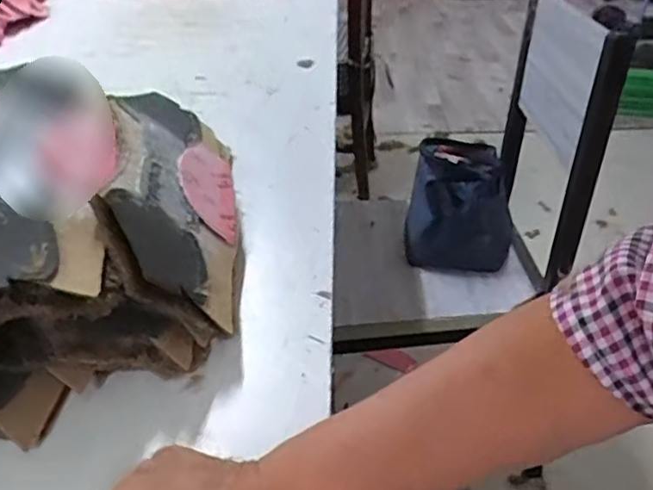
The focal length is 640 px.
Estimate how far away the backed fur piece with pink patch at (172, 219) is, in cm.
56.0
